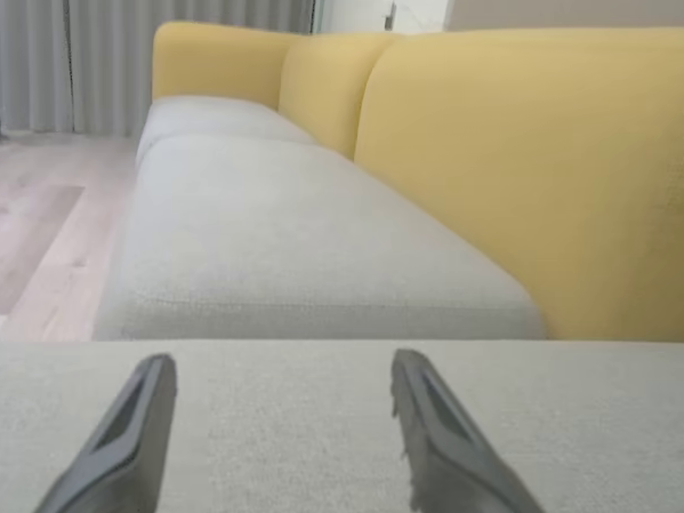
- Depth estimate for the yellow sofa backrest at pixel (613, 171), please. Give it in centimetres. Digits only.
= 72.9
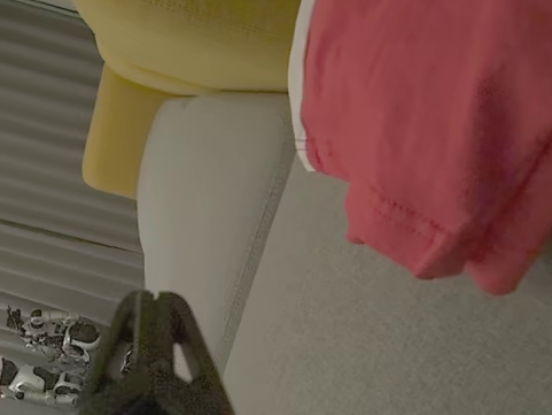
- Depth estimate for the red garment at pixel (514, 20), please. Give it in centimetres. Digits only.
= 16.4
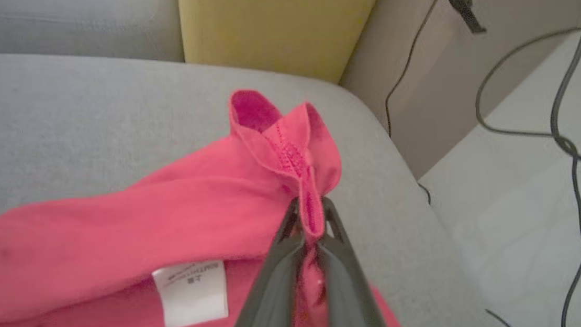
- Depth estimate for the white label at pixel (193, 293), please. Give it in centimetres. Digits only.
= 14.7
